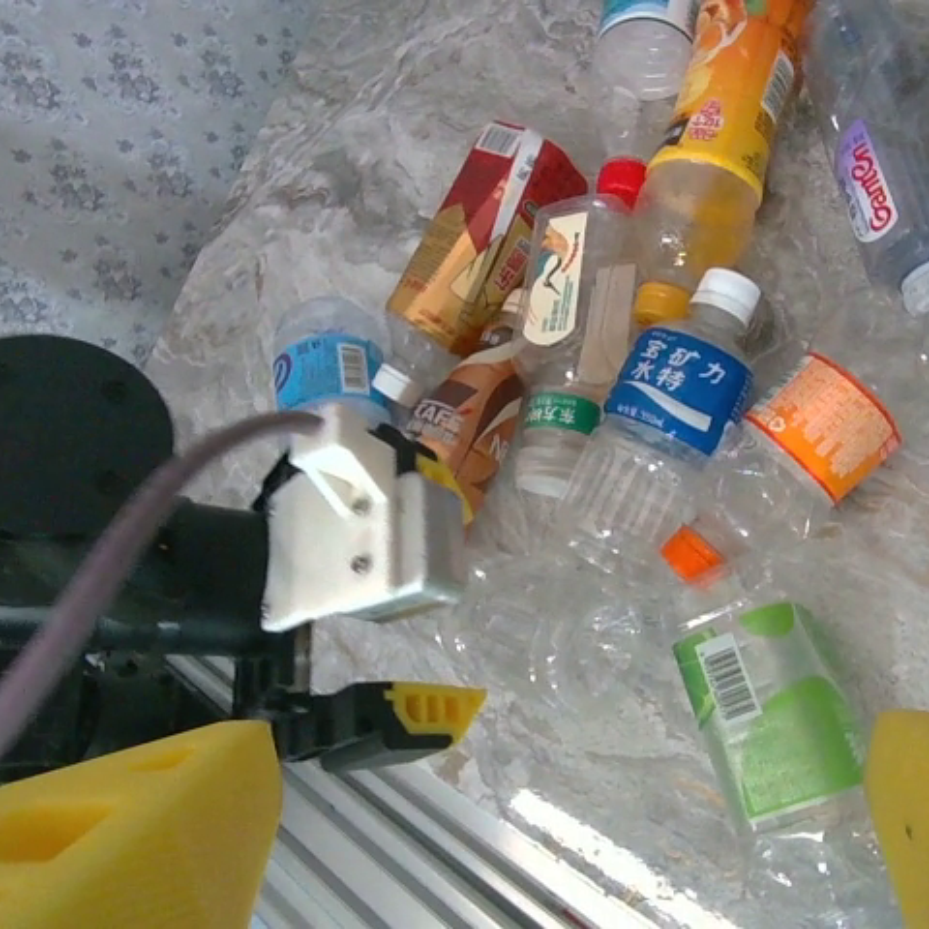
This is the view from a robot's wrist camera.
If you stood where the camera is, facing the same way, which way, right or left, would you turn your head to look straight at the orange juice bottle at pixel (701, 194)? right
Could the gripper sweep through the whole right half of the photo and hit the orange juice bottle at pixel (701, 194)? yes
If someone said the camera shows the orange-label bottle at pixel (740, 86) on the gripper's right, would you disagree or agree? agree
